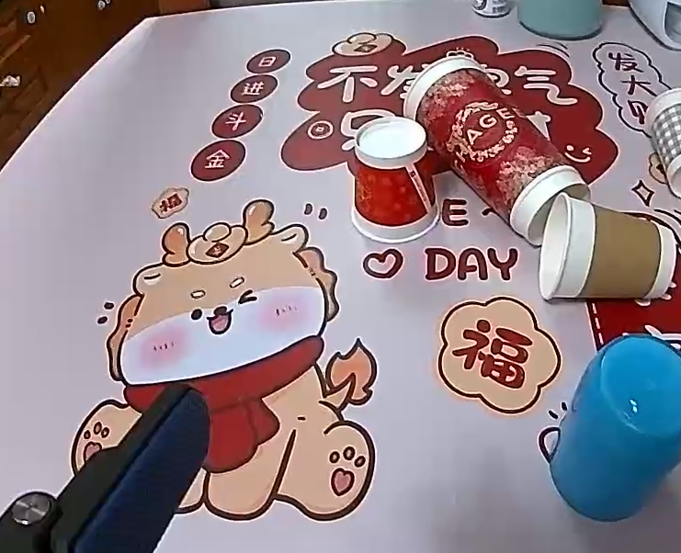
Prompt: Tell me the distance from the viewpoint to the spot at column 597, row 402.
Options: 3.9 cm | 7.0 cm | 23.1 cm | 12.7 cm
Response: 23.1 cm

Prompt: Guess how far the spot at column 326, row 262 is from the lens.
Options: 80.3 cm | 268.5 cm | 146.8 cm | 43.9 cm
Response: 43.9 cm

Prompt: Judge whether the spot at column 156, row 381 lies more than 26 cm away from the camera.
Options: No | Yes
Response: Yes

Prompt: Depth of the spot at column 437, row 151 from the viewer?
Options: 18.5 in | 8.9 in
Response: 18.5 in

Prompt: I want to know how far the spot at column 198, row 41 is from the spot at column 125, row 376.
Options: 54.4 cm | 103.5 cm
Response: 54.4 cm

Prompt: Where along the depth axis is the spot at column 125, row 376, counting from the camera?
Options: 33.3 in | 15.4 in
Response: 15.4 in

